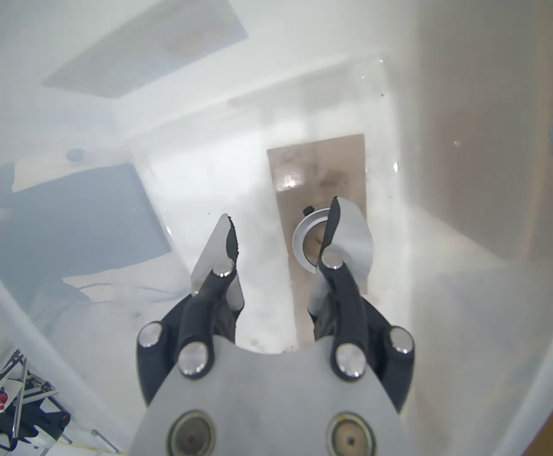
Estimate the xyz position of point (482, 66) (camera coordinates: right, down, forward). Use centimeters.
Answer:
(10.6, -7.9, 9.6)

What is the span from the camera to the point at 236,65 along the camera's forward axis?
0.108 metres

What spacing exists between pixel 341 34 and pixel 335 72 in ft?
0.055

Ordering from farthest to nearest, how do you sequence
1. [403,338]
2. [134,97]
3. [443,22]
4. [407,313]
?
1. [407,313]
2. [134,97]
3. [443,22]
4. [403,338]

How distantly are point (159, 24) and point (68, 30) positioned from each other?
63 mm

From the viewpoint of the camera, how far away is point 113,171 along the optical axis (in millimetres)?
136

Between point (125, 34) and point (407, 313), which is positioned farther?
point (407, 313)

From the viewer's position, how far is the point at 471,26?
3.53 inches

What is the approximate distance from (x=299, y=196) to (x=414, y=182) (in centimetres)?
6.8

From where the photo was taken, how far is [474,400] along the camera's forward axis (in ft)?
0.635

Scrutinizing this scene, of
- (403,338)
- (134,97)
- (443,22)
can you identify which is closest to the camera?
(403,338)

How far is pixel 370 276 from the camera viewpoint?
0.479ft

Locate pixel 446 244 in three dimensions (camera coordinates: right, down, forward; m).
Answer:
(0.112, 0.016, 0.132)

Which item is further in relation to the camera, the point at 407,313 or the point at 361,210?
the point at 407,313

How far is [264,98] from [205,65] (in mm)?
36

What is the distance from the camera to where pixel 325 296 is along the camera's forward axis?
80 millimetres

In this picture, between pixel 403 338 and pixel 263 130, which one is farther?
pixel 263 130

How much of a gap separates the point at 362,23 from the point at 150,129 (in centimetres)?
13.0

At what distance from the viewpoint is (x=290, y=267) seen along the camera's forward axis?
5.97 inches

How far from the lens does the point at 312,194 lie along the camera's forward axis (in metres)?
0.130

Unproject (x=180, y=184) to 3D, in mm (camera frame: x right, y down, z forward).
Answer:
(-63, -23, 136)

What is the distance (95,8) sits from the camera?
10.2 centimetres

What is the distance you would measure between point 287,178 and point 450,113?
94 mm
